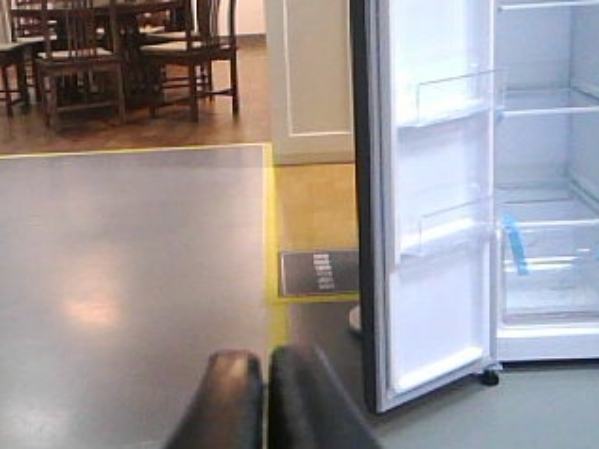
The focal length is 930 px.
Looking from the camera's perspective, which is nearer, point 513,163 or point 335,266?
point 513,163

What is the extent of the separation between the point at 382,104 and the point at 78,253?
1868mm

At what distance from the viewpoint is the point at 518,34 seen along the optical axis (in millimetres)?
2521

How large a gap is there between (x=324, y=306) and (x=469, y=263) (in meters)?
0.735

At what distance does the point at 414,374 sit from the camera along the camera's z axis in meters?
2.027

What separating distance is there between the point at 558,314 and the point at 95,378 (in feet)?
3.770

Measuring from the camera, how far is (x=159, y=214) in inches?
149.56

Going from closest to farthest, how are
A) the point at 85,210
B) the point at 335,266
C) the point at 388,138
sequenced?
the point at 388,138
the point at 335,266
the point at 85,210

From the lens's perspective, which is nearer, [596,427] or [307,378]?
[307,378]

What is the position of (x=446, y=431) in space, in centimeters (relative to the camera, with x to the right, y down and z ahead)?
(31.1, 43.8, 202.0)

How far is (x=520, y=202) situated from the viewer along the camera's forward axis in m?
2.604

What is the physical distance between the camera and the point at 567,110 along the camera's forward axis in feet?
8.219

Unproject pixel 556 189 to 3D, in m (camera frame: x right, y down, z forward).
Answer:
(0.710, -0.098, 2.624)

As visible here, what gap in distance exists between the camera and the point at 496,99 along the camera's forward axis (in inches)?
77.45

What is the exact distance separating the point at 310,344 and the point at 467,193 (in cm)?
67.8

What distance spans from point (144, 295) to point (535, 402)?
128.7 cm

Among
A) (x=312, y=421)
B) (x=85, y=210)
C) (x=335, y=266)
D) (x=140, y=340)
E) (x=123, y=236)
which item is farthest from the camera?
(x=85, y=210)

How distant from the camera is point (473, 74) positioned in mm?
1952

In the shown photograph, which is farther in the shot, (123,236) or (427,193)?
(123,236)

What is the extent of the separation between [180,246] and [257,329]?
0.876m

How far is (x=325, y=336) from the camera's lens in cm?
252.1

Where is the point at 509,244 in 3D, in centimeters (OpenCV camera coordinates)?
(49.6, 4.6, 224.7)

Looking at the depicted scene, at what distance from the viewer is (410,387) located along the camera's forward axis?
201.5 centimetres
